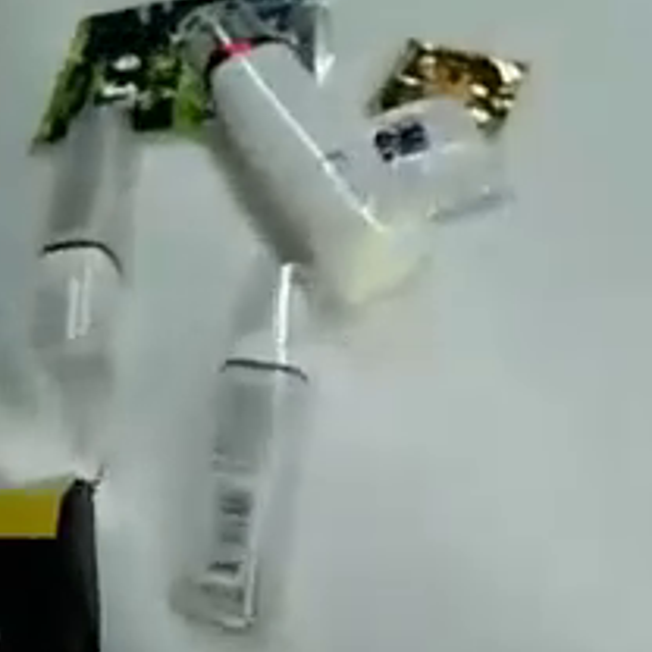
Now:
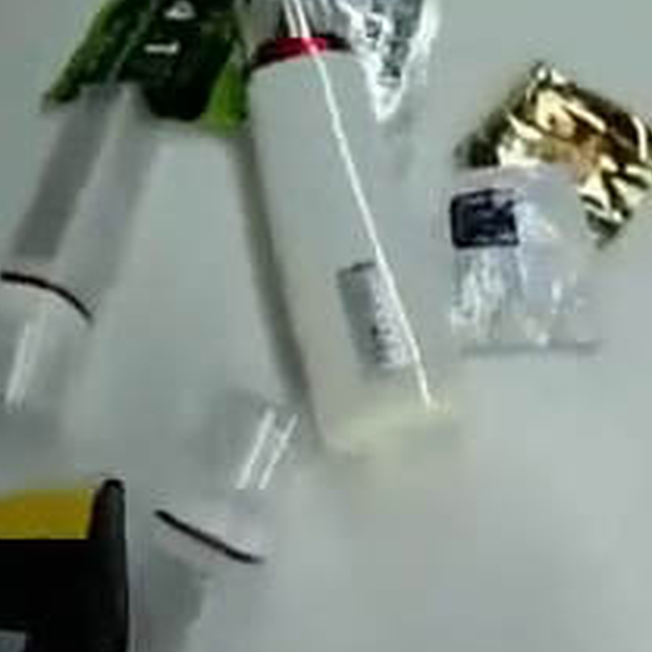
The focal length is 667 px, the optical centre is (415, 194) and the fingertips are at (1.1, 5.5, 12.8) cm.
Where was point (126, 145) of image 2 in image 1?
[121, 144]
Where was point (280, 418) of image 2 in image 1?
[295, 278]
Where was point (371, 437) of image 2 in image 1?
[365, 285]
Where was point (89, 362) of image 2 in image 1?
[125, 308]
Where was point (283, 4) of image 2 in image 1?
[213, 34]
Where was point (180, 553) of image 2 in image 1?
[251, 380]
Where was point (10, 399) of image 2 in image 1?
[72, 337]
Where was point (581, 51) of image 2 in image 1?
[441, 24]
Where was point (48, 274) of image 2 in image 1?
[87, 236]
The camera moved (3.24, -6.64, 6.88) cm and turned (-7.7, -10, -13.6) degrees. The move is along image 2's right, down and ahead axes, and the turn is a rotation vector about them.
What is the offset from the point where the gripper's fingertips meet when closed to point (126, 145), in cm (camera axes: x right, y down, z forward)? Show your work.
In image 1: (121, 144)
Lens distortion: significant, but it mostly cancels in the depth
With the camera's turn undone = (121, 144) rotated by (7.7, 10, 13.6) degrees = (274, 6)
Parallax in x = 274 - 126 = 148 px
Pixels from centre = 274 - 415 = -141 px
Depth = (focal length * move right - pixels from centre * move ahead) / parallax = (667 * 3.24 - (-141) * 6.88) / 148 = (2161.08 - (-970.08)) / 148 = 3131.16 / 148 = 21.2 cm
Right of the camera ~ -9.8 cm
Down from the camera ~ -1.7 cm
From the fingertips = (right, down, depth) - fingertips = (-9.8, -1.7, 21.2) - (1.1, 5.5, 12.8) = (-10.9, -7.2, 8.4) cm
Between the fingers? no
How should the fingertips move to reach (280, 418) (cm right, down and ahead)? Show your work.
In image 1: (295, 278)
Lens distortion: significant, but it mostly cancels in the depth
With the camera's turn undone = (295, 278) rotated by (7.7, 10, 13.6) degrees = (407, 172)
Parallax in y = 172 - 418 = -246 px
Pixels from centre = 172 - 194 = -22 px
Depth = (focal length * move down - pixels from centre * move ahead) / parallax = (667 * (-6.64) - (-22) * 6.88) / (-246) = (-4428.88 - (-151.36)) / (-246) = -4277.52 / (-246) = 17.4 cm
Right of the camera ~ -3.7 cm
Down from the camera ~ 6.2 cm
From the fingertips = (right, down, depth) - fingertips = (-3.7, 6.2, 17.4) - (1.1, 5.5, 12.8) = (-4.8, 0.7, 4.6) cm
Between the fingers? no
